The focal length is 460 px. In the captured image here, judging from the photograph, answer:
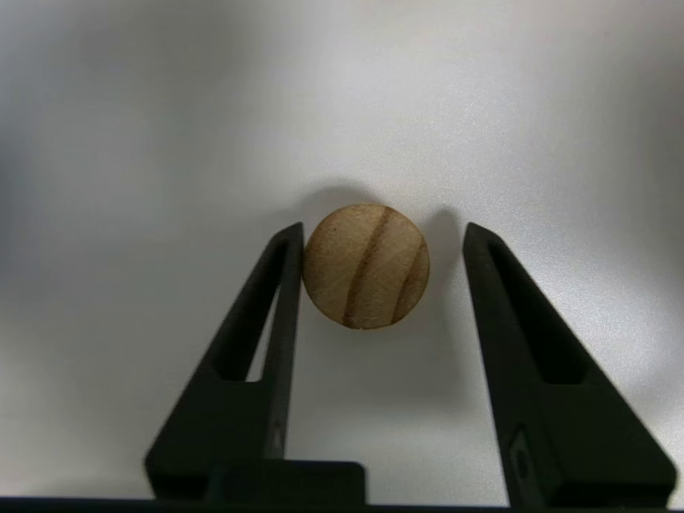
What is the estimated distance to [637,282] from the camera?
0.135 m

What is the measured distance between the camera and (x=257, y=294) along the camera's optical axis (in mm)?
107

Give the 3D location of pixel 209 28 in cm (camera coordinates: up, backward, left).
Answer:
(6.7, -13.6, 3.9)

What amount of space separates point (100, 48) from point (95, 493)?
0.140 metres

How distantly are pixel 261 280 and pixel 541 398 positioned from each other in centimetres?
6.5

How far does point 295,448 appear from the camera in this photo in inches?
5.65

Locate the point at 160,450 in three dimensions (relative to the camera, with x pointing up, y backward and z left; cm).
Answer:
(-3.1, -7.2, 2.8)

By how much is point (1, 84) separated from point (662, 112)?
7.73 inches

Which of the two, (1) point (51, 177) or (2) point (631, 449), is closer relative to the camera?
(2) point (631, 449)

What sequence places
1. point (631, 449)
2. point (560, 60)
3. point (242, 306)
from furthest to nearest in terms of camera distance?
point (560, 60) > point (242, 306) > point (631, 449)

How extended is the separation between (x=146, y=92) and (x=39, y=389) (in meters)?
0.100

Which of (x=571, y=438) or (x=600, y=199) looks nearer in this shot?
(x=571, y=438)

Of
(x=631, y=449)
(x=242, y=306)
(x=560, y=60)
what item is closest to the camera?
(x=631, y=449)

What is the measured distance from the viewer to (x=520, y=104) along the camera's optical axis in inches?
5.25

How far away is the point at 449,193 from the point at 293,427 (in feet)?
0.281

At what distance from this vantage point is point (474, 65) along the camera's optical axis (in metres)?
0.133

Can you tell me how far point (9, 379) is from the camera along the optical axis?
146 millimetres

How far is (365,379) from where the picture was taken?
0.141m

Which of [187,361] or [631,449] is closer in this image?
[631,449]

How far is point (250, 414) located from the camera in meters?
0.078

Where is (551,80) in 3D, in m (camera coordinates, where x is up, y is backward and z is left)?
(0.051, -0.133, -0.060)

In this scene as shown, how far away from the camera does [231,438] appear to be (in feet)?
0.243

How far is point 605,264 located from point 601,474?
8.3 cm
